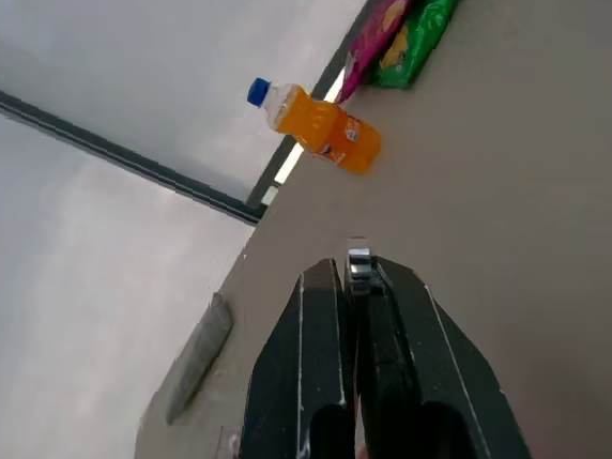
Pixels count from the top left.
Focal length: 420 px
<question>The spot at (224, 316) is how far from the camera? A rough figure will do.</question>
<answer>27 inches.</answer>
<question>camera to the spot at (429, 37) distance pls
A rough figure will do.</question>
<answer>18 inches.</answer>
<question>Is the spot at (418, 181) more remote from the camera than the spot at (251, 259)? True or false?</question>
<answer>False.</answer>
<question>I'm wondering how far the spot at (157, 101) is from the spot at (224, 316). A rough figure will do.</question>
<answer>18 inches.</answer>
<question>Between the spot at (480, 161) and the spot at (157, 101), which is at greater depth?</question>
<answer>The spot at (157, 101).</answer>
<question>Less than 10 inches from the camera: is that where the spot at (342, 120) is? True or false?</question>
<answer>False.</answer>
